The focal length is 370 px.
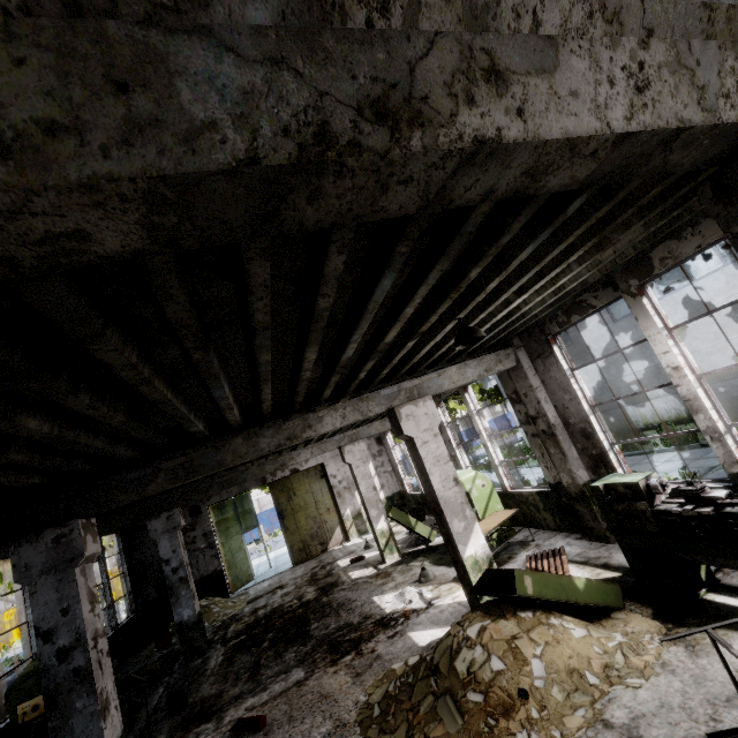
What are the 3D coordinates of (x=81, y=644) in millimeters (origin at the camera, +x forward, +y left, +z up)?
(4906, 3825, -3657)

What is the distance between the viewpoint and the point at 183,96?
819 mm

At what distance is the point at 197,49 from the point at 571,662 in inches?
240

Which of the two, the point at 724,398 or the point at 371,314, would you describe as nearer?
the point at 371,314

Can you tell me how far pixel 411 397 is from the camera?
7309 mm

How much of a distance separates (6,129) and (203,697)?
33.7 ft

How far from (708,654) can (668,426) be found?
13129mm

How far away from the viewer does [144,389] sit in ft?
10.9

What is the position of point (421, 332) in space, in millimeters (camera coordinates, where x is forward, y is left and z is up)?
(4965, -706, 489)

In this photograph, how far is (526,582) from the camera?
16.5 ft

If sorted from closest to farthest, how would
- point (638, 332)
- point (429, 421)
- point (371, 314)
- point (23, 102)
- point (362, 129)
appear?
1. point (23, 102)
2. point (362, 129)
3. point (371, 314)
4. point (429, 421)
5. point (638, 332)

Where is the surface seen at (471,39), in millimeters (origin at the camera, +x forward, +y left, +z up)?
(1072, -297, 957)

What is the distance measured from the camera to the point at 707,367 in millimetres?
13781

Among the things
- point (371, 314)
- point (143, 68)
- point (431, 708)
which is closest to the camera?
point (143, 68)

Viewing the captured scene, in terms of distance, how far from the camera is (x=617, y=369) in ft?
55.9

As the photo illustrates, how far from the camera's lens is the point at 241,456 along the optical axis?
6.21 metres

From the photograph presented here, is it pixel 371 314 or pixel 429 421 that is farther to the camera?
pixel 429 421

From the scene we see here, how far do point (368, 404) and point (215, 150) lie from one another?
20.6ft

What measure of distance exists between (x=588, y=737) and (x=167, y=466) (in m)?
6.11

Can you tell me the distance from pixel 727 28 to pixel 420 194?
1494 millimetres

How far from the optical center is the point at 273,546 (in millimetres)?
26953

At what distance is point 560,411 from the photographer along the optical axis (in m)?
7.77

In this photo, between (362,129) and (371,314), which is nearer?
(362,129)
